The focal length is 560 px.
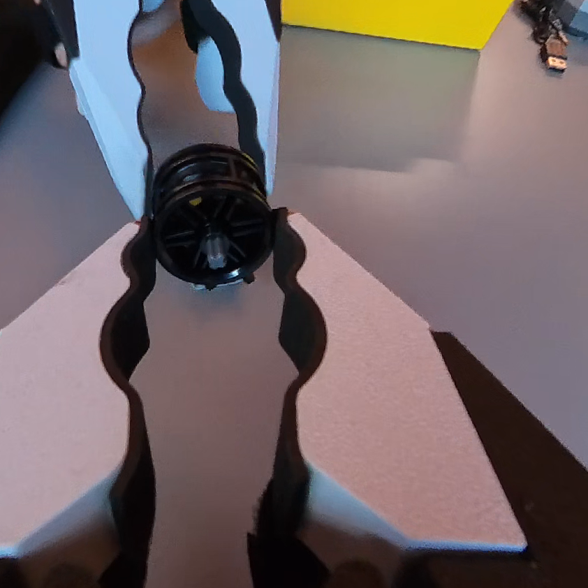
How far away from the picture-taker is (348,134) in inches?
12.93

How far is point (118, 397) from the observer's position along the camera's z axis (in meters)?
0.080

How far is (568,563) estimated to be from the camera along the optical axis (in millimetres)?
67

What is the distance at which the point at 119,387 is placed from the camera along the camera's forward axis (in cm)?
8.4

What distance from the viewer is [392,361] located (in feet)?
0.302

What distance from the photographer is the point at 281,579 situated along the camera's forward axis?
16.7cm

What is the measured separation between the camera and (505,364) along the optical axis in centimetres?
24.3

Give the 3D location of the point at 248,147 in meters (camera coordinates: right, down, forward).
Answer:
(-0.022, -0.062, 0.236)

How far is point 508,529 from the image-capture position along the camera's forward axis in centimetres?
7.0

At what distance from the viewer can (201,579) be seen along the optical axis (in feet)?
0.529
